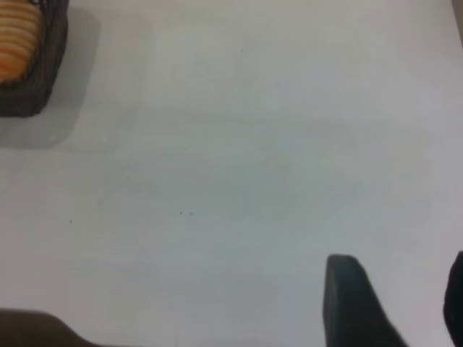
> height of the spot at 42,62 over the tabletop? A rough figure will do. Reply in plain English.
Measured up from the tabletop, the spot at 42,62 is at 3 inches.
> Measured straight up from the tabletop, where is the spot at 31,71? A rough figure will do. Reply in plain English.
Relative to the tabletop, the height of the spot at 31,71 is 3 inches.
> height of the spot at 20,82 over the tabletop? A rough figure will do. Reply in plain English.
Relative to the tabletop, the height of the spot at 20,82 is 3 inches.
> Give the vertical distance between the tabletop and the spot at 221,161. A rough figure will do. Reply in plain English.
The spot at 221,161 is 0 inches above the tabletop.
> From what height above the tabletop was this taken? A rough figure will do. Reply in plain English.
The camera is 17 inches above the tabletop.
